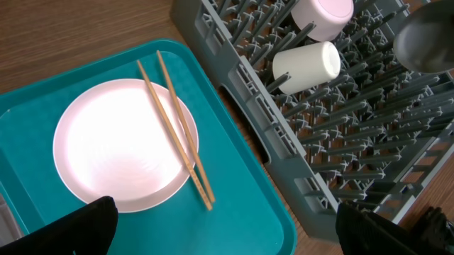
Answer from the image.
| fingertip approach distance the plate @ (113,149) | 20.4 cm. |
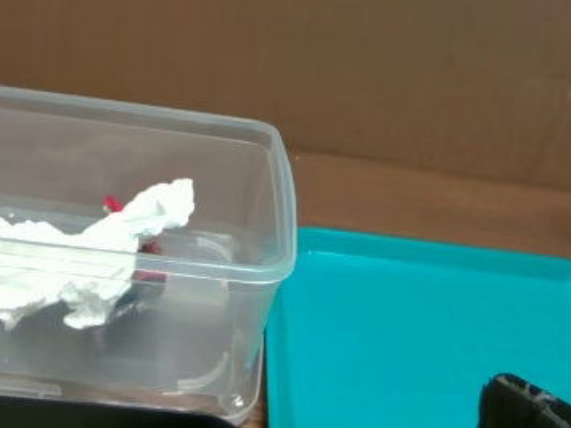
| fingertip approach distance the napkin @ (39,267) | 12.7 cm. |
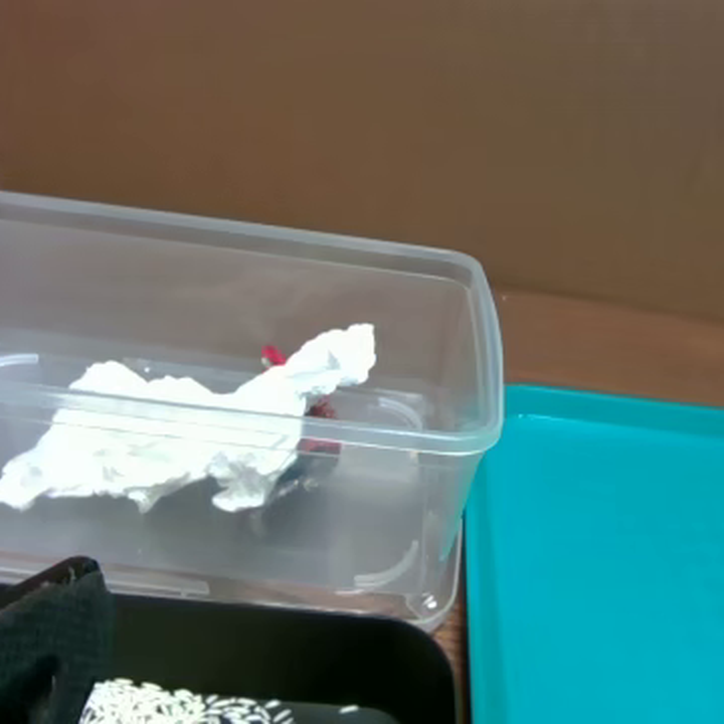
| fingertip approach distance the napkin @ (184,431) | 12.7 cm. |
